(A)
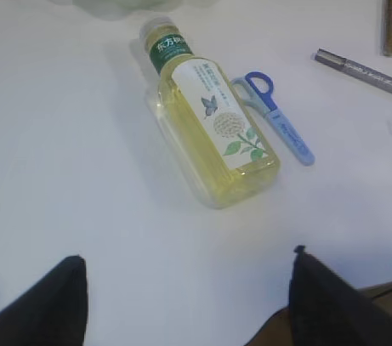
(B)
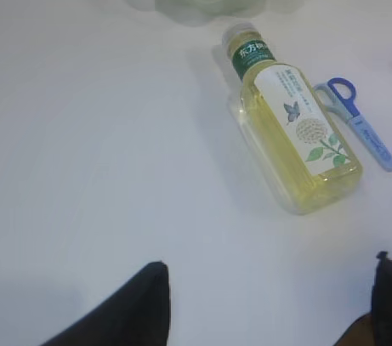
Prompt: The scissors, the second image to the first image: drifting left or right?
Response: left

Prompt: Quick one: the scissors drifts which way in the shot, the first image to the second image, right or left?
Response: right

